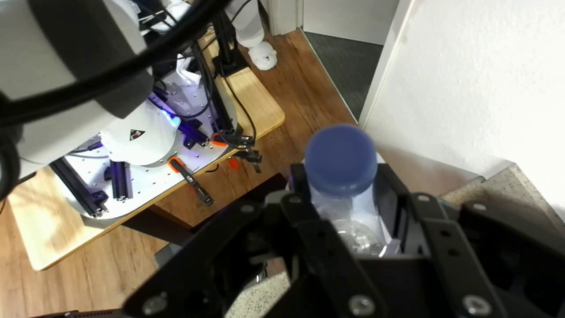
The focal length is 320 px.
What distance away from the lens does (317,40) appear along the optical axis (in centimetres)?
201.5

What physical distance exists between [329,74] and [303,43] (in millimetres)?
284

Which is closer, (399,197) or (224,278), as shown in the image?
(224,278)

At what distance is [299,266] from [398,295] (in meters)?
0.027

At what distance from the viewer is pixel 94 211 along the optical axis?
75.2 cm

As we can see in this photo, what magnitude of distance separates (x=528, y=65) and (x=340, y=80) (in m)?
1.415

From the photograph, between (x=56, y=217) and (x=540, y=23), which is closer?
(x=540, y=23)

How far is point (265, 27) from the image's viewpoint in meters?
2.081

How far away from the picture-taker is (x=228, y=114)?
0.836 metres

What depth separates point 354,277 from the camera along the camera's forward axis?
7.9cm

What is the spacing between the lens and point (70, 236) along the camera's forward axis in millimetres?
755

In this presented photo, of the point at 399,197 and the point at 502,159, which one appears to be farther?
the point at 502,159

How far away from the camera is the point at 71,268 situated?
5.012 feet

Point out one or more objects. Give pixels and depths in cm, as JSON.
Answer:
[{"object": "blue cap", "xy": [340, 160], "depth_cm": 15.1}]

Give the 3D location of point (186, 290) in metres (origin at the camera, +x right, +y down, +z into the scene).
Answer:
(-0.025, 0.034, 0.084)

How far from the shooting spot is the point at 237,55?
0.936m

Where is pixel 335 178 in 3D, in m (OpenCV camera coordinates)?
(0.023, 0.009, 0.148)

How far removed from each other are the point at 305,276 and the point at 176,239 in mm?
1253
